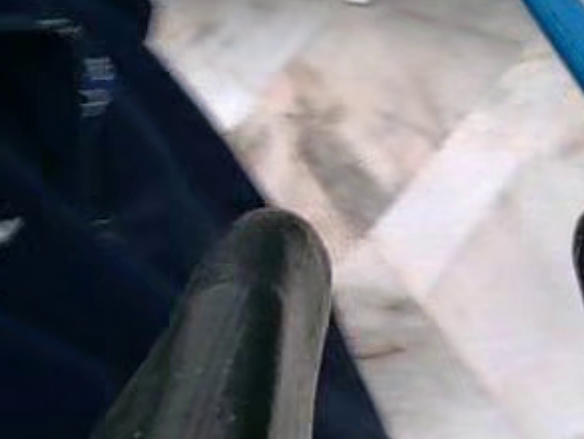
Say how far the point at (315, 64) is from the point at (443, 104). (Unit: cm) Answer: ~21.2 cm
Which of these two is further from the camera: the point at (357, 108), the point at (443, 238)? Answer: the point at (357, 108)
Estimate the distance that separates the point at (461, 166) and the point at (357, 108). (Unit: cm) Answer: ~17.6 cm
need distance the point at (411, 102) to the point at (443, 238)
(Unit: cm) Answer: ~21.6 cm
